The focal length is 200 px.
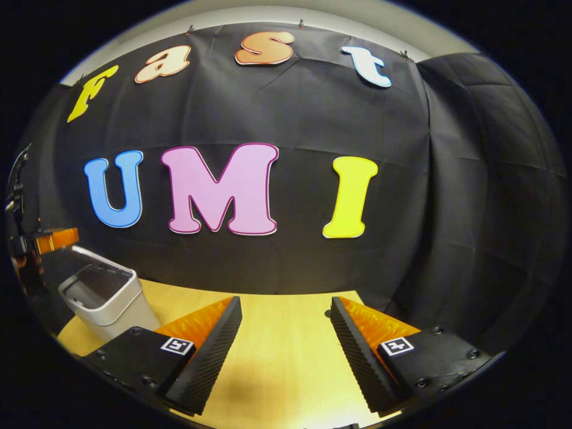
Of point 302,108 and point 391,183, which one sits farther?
point 391,183

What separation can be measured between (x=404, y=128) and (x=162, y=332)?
82.7cm

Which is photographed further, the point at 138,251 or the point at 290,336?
the point at 138,251

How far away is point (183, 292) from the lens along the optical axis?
626 mm

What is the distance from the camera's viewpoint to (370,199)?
59.8 cm

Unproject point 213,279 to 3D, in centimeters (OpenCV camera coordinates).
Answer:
(-27.3, 27.4, 63.3)

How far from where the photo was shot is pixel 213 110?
449mm

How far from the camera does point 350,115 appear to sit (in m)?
0.51

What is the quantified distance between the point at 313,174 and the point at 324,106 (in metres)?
0.26

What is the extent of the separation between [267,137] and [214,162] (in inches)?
6.74

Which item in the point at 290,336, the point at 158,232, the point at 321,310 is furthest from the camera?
the point at 321,310

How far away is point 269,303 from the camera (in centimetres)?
64.8

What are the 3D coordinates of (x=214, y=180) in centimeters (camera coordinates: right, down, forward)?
(-20.6, -11.1, 51.1)

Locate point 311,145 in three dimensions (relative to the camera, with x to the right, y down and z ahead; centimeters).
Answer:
(7.7, -23.2, 51.9)

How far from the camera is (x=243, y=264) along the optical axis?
2.032ft

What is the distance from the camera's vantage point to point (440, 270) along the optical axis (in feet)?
1.80

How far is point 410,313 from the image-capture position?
627 mm

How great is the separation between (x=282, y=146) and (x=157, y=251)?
1.979 ft

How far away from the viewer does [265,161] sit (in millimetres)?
512

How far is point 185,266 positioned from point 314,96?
31.32 inches

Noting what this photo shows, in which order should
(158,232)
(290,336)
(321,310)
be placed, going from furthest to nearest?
1. (321,310)
2. (158,232)
3. (290,336)

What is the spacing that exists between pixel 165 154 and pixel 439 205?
1.01 m
